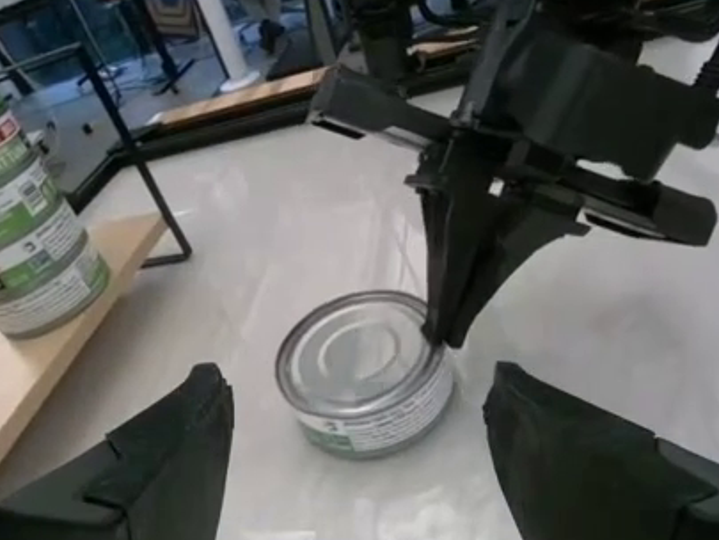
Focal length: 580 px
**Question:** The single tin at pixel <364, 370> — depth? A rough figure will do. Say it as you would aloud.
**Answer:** Thirteen inches

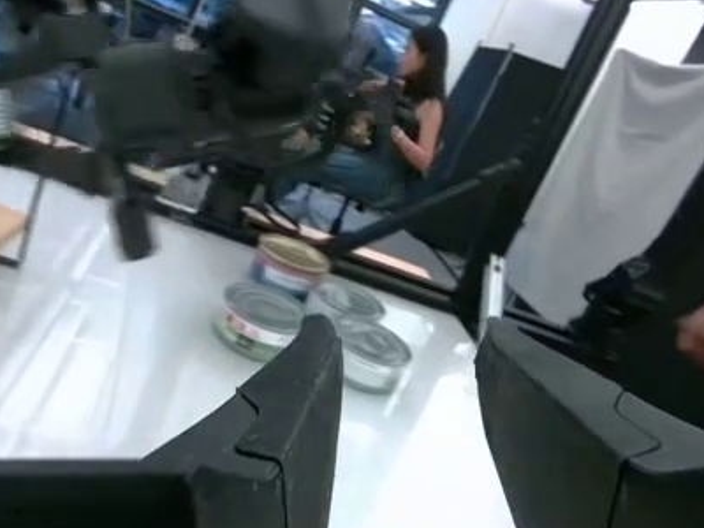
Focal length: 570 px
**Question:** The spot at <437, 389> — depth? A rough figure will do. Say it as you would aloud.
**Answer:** Twenty-four inches

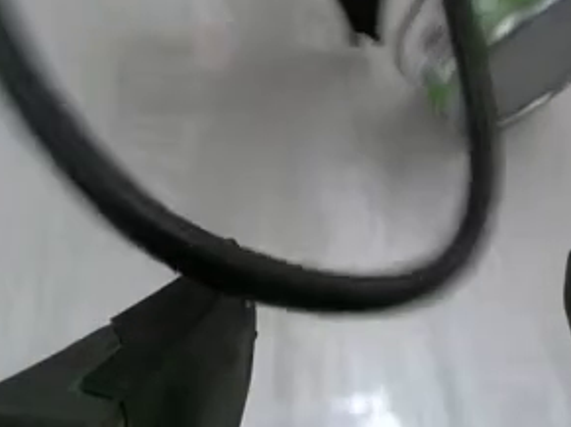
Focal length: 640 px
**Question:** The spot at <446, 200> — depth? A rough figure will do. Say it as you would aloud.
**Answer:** Nine inches

